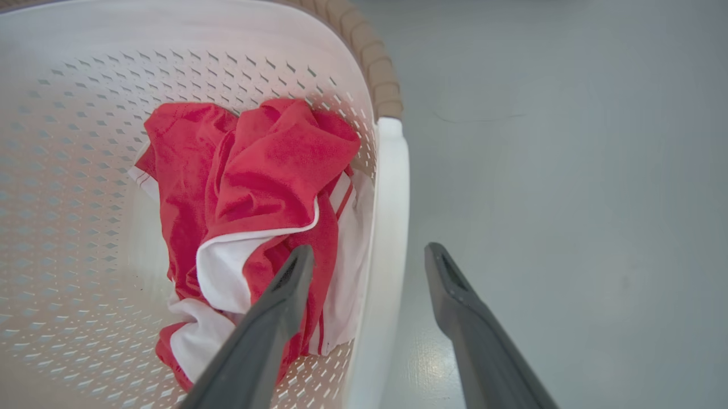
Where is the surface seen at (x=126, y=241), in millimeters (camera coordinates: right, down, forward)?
(-212, 13, 244)

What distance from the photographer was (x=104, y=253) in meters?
0.233

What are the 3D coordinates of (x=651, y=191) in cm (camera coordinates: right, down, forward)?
(21.0, -2.5, 19.8)

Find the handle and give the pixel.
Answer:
(392,187)

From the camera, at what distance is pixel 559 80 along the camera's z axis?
0.215 m

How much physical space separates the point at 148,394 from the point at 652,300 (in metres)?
0.352

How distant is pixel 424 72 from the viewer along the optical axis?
0.782 ft

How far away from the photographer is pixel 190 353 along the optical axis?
15.2cm

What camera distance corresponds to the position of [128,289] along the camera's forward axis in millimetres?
236

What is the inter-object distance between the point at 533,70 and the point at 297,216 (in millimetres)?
219

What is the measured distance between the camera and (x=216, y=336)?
0.157 meters

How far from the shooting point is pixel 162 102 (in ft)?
0.700

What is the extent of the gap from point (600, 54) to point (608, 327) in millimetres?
207

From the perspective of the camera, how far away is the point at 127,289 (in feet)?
0.772

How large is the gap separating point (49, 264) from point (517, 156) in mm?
367
